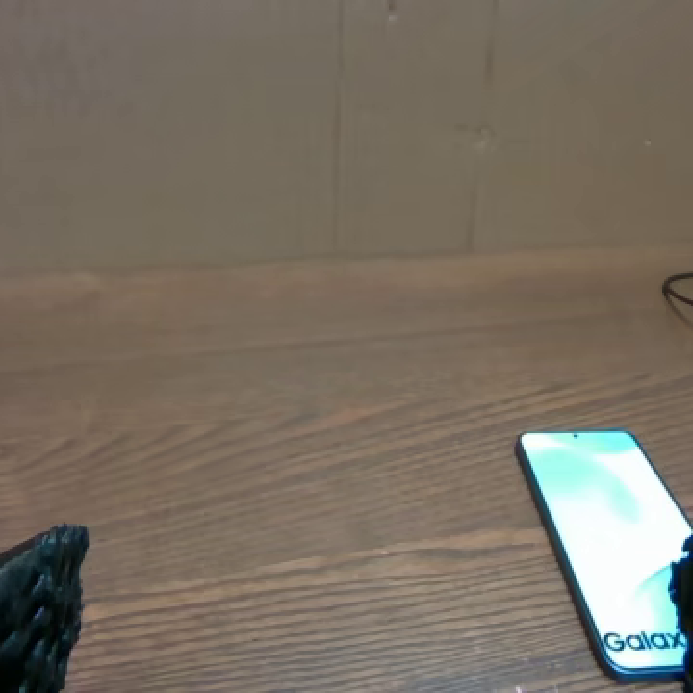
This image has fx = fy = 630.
Q1. How far in front of the end effector tip, along its axis, is the phone?
A: 17.9 cm B: 10.4 cm
A1. A: 17.9 cm

